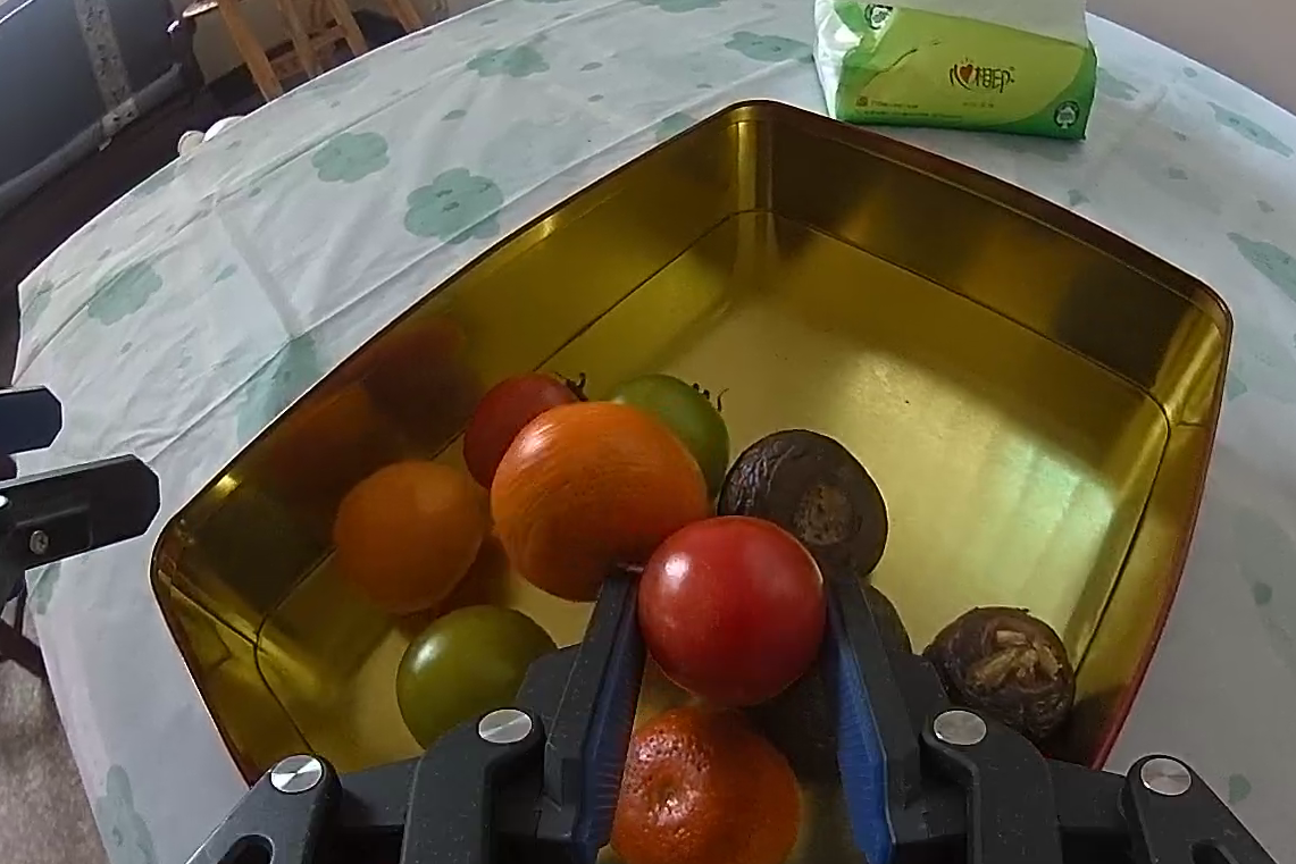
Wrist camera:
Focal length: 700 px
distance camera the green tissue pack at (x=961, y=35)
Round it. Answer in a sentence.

The distance from the camera to the green tissue pack at (x=961, y=35) is 27 centimetres.

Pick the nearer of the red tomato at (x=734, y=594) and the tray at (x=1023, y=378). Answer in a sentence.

From the camera's viewpoint, the closer of the red tomato at (x=734, y=594) and the tray at (x=1023, y=378) is the red tomato.

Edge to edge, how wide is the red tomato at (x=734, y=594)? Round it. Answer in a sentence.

Side to side, the width of the red tomato at (x=734, y=594) is about 3 centimetres.

